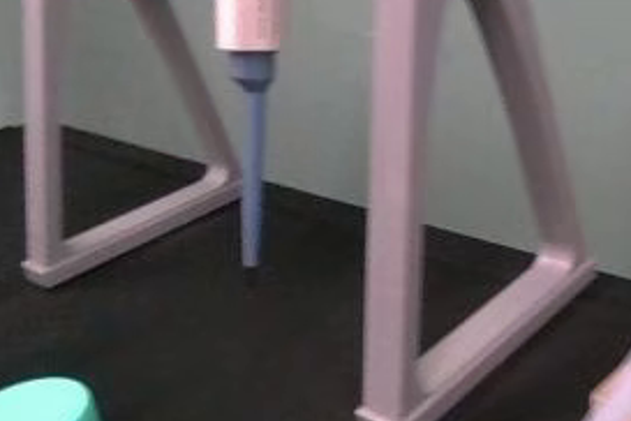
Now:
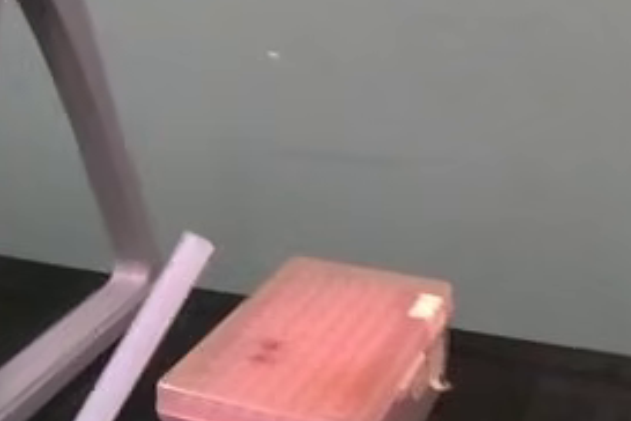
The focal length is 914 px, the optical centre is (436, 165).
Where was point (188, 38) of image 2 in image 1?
[609, 8]
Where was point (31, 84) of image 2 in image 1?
[456, 55]
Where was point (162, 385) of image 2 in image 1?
[597, 397]
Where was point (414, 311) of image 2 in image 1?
out of view
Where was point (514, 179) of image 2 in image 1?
out of view
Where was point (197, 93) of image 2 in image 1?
[616, 65]
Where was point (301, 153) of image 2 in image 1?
out of view
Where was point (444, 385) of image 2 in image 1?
out of view
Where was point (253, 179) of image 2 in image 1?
out of view
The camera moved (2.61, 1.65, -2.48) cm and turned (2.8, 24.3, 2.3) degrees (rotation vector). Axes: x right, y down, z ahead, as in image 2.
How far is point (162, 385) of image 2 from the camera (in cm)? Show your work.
Match in image 1: (597, 397)
Lens distortion: small
Corrected for the turn = (597, 397) rotated by (-2.8, -24.3, -2.3) degrees = (213, 451)
Disparity in y = 451 - 385 = 66 px
Pixels from centre = 451 - 165 = 286 px
Depth = (focal length * move down - pixels from centre * move ahead) / disparity = (914 * 1.65 - 286 * (-2.48)) / 66 = (1508.1 - (-709.28)) / 66 = 2217.38 / 66 = 33.6 cm
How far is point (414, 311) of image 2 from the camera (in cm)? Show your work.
Match in image 1: out of view, so can't triangulate
Estimated depth ~ 39.1 cm
